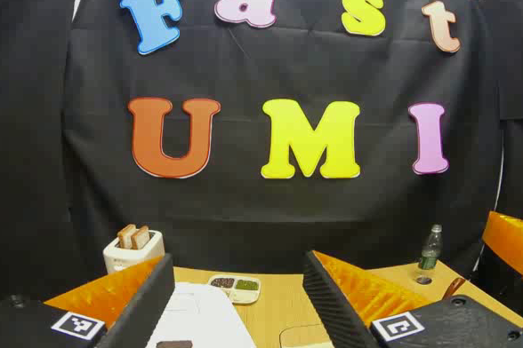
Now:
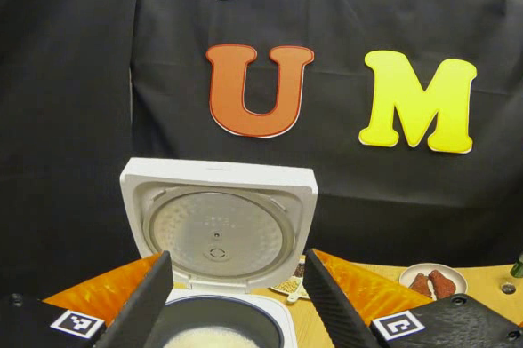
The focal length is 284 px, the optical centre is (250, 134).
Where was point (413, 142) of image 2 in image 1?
[307, 172]
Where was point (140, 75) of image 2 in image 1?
[69, 124]
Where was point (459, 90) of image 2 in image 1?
[344, 127]
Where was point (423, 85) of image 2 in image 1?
[313, 126]
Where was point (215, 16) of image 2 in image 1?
[136, 70]
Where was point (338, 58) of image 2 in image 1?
[240, 107]
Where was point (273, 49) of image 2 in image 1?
[186, 101]
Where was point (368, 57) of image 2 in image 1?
[266, 105]
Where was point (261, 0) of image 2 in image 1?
[176, 57]
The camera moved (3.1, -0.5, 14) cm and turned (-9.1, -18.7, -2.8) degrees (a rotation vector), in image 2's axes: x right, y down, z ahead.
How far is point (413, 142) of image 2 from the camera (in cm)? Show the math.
In image 1: (307, 172)
Lens distortion: too large to triangulate
Estimated depth ~ 68.0 cm
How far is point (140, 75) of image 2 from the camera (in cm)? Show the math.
In image 1: (69, 124)
Lens distortion: too large to triangulate
Estimated depth ~ 84.8 cm
